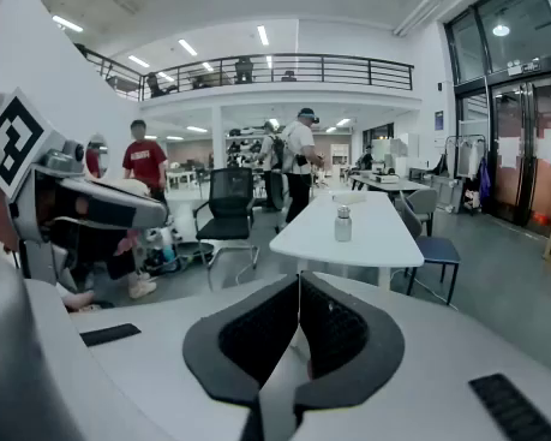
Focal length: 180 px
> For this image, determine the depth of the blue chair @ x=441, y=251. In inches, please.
~40.4 inches
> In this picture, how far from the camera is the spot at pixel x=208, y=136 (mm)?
~4406 millimetres
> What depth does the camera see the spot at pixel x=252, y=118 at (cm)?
~428.1 centimetres
